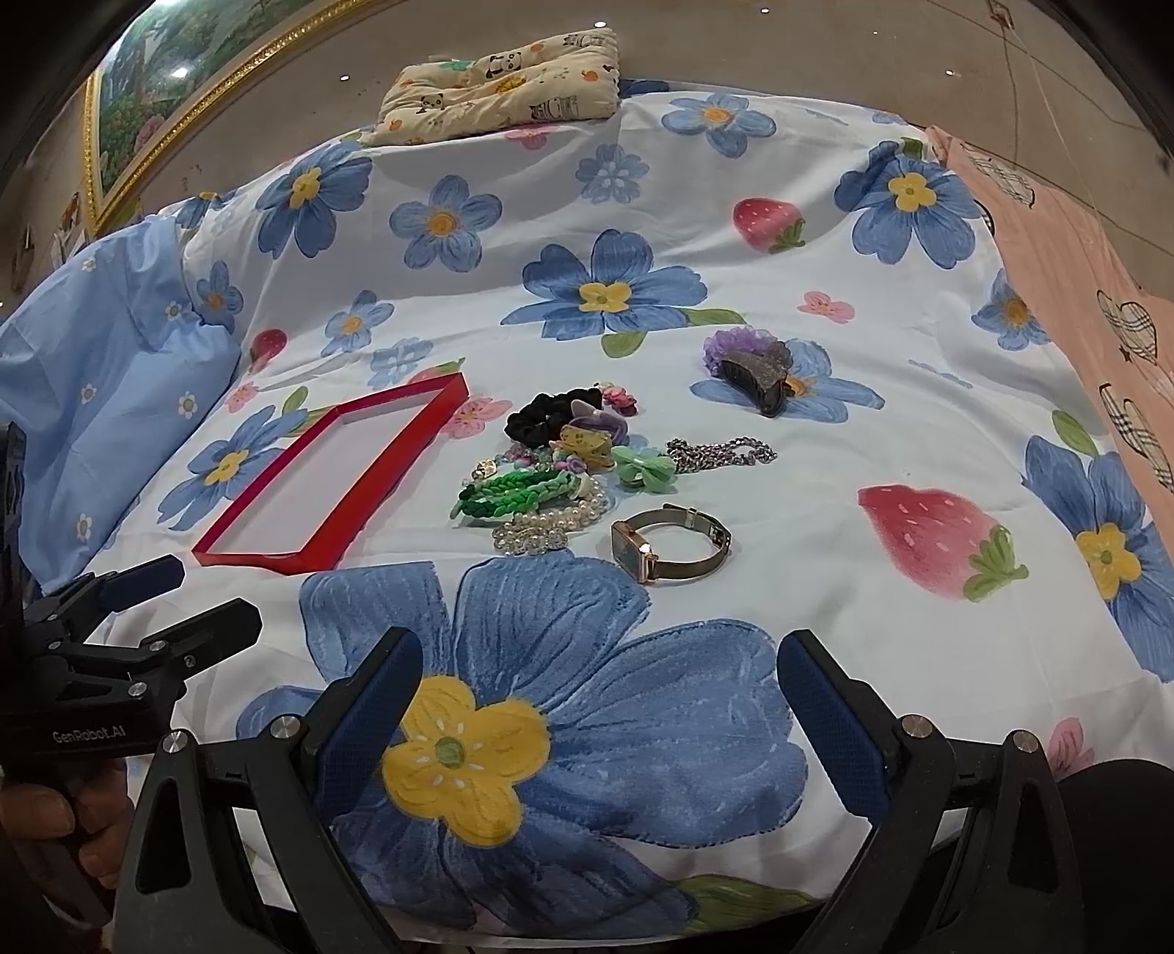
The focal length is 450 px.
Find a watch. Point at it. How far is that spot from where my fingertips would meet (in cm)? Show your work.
Where the fingertips would meet: pixel (599, 628), depth ≈ 12.9 cm
Watch: pixel (633, 555), depth ≈ 23.4 cm
Forward = object depth − fingertip depth = 23.4 − 12.9 = 10.5 cm
Right of the fingertips ≈ 1.8 cm
Down from the fingertips ≈ -1.0 cm
Straight-line distance = √(forward² + right² + down²) = √(10.5² + 1.8² + (-1.0)²) = 10.7 cm
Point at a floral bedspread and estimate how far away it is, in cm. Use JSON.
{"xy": [601, 763], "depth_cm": 16.2}
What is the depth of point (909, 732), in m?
0.06
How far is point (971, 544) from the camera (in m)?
0.20
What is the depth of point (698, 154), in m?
0.53
